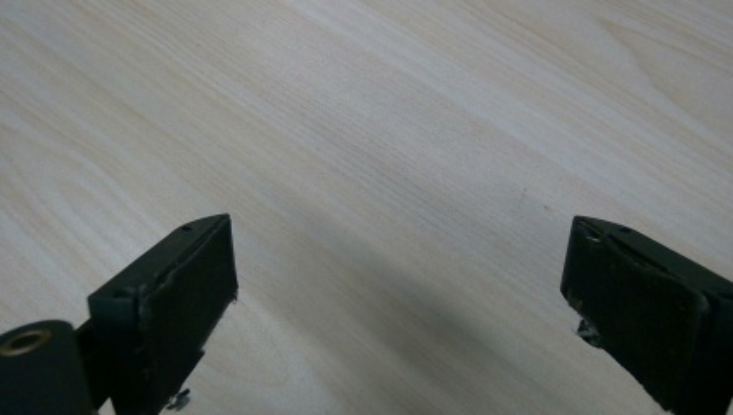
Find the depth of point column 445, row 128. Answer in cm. 15.3 cm from the camera.
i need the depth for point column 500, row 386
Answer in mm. The camera is 130 mm from point column 500, row 386.
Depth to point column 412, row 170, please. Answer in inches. Maybe 5.9 in.
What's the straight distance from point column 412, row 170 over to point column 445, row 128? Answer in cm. About 2.2 cm.
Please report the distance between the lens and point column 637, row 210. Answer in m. Looks like 0.141 m.
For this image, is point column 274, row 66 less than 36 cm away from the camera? yes
